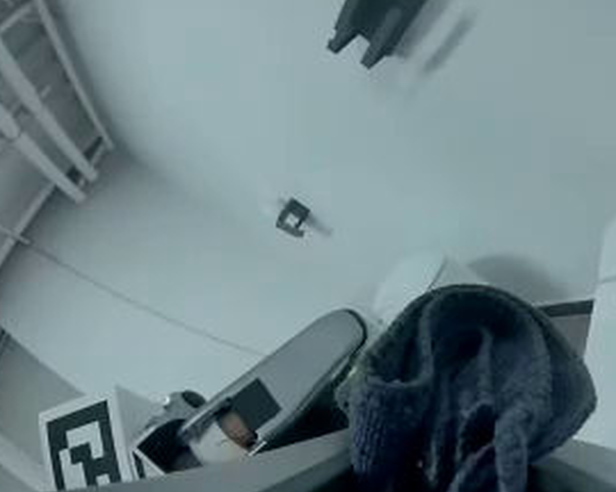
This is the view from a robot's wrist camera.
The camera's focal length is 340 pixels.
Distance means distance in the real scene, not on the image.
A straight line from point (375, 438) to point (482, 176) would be 834 millimeters long.
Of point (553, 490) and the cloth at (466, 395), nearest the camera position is point (553, 490).
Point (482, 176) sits 766 millimeters from the camera.
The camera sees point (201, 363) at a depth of 2499 millimeters.
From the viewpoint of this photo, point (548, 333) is 76 millimeters away.
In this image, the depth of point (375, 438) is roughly 74 millimeters.
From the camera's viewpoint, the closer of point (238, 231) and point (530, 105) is point (530, 105).
